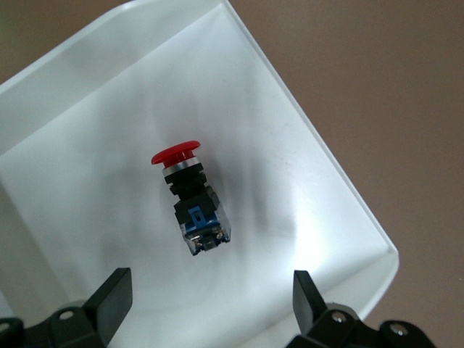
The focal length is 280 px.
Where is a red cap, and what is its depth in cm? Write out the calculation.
Pixel: (179, 152)
Opposite edges: (152, 163), (200, 144)
Size in the image = sqrt((200 - 152)^2 + (163 - 144)^2) = 52 px
Actual size: about 3.8 cm
Distance from the camera = focal length * actual size / size in the image = 280 * 3.8 / 52 = 20.5 cm
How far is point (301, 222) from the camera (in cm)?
23.0
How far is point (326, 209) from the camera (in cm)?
22.9
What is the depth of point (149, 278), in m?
0.238
